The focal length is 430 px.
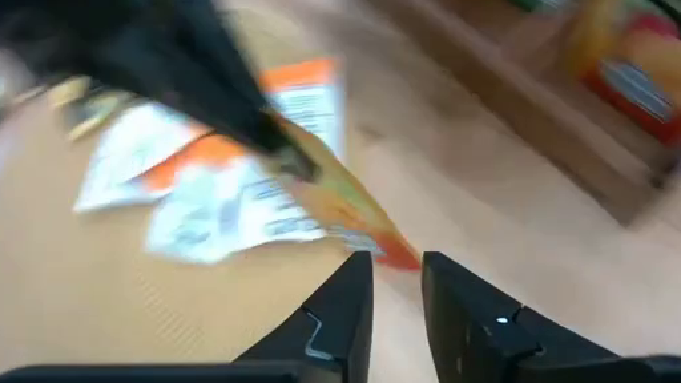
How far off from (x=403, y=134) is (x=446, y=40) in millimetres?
56

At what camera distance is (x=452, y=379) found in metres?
0.08

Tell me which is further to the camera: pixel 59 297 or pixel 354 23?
pixel 59 297

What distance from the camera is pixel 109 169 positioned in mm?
335

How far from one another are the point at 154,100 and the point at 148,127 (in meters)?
0.21

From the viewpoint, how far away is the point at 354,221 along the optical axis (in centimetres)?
14.5

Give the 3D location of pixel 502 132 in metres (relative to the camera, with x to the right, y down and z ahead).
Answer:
(0.085, -0.031, 0.224)

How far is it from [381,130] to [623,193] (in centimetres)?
13.0

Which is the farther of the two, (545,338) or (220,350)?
(220,350)

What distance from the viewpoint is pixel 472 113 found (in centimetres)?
23.4

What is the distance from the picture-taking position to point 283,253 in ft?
0.83

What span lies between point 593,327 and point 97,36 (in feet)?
0.68

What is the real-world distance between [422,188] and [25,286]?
0.31 m

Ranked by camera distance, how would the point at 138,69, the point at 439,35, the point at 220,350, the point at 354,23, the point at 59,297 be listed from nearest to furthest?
the point at 138,69
the point at 439,35
the point at 220,350
the point at 354,23
the point at 59,297

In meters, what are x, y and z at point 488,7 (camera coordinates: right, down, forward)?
(0.084, -0.104, 0.243)

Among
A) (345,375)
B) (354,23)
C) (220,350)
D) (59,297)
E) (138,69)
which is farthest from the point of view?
(59,297)

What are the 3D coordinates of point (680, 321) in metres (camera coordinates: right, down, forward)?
(0.139, 0.053, 0.167)

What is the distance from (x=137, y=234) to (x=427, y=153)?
206 mm

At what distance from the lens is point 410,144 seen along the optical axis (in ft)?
0.80

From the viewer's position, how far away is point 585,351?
59mm

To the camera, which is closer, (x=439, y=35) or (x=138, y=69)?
(x=138, y=69)

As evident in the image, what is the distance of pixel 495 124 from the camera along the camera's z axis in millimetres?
226

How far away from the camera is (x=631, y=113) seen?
18.7 cm
